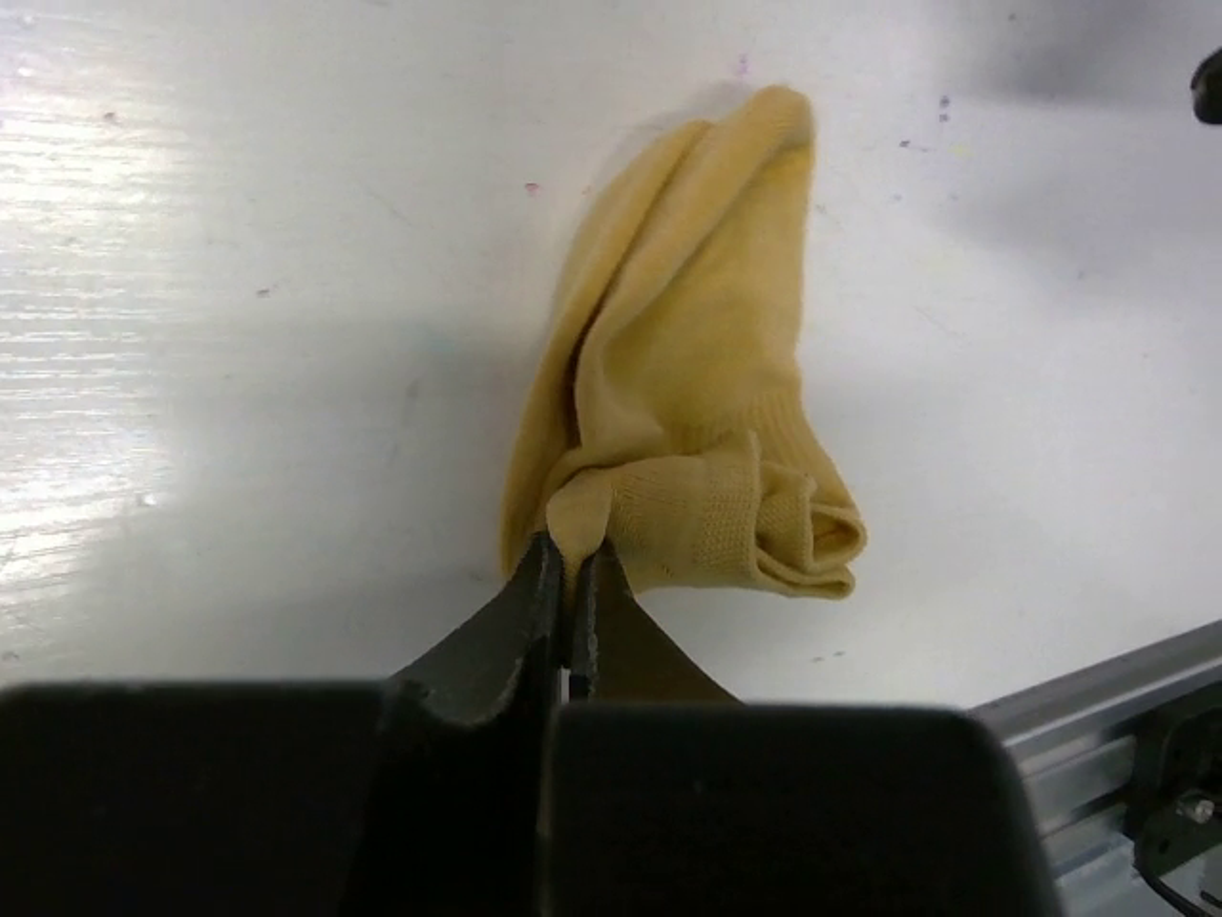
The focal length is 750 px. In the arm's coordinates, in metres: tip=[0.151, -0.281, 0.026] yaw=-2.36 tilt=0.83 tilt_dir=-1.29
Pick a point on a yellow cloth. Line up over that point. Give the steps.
Yellow cloth: pixel (669, 444)
Going straight down, the gripper lands at: (542, 529)
Error right in the image ~ 0.022 m
Error up in the image ~ 0.019 m
Image right, in the arm's axes = (cos(yaw), sin(yaw)) = (cos(-2.36), sin(-2.36)) = (-0.710, -0.704)
Image up, in the arm's axes = (-sin(yaw), cos(yaw)) = (0.704, -0.710)
Move = error right * image right + error up * image up = 0.022 * (-0.710, -0.704) + 0.019 * (0.704, -0.710) = (-0.002, -0.029) m
New position = tip + move = (0.151, -0.281) + (-0.002, -0.029) = (0.149, -0.310) m
Distance to move = sqrt((-0.002)**2 + (-0.029)**2) = 0.029 m
Lined up before moving (within 0.02 m)? 0.029 >= 0.02, so no
